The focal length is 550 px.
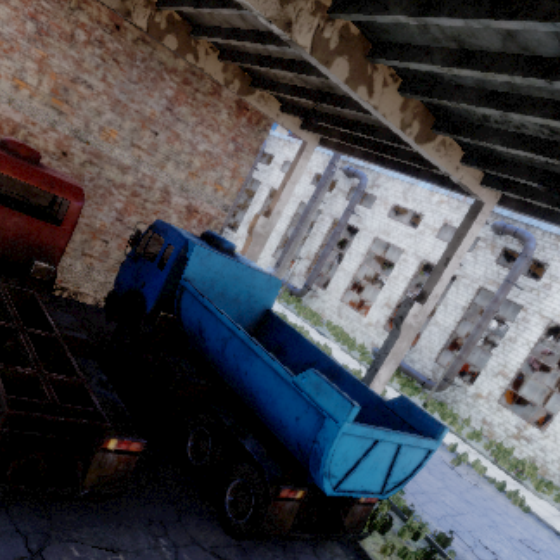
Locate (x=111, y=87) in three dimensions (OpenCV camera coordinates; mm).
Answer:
(-4559, -5083, 15161)

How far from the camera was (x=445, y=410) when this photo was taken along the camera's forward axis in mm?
28992

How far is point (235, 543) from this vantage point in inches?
354

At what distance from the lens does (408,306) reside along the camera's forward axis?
43.9 ft

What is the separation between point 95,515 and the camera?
788cm

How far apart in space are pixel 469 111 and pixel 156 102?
9118 mm

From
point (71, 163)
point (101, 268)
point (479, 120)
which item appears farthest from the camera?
point (101, 268)

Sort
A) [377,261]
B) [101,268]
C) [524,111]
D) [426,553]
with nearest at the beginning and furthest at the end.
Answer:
1. [524,111]
2. [426,553]
3. [101,268]
4. [377,261]

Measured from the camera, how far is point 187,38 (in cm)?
1509

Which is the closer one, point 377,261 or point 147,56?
point 147,56

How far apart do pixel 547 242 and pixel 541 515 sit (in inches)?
619

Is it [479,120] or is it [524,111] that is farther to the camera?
[479,120]

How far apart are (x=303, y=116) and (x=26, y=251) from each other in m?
7.26

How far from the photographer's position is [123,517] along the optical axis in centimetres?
816

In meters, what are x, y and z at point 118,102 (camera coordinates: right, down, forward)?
(-4.45, -4.75, 15.40)

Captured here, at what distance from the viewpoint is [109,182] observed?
1605cm

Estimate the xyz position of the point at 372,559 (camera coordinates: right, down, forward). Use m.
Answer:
(1.82, 5.55, 10.57)

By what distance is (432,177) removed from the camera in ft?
49.6

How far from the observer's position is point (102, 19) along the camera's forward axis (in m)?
14.5

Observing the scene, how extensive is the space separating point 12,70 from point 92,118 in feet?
7.18

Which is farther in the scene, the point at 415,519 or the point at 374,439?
the point at 415,519

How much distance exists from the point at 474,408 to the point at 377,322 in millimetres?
8801

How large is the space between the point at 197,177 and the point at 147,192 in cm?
171
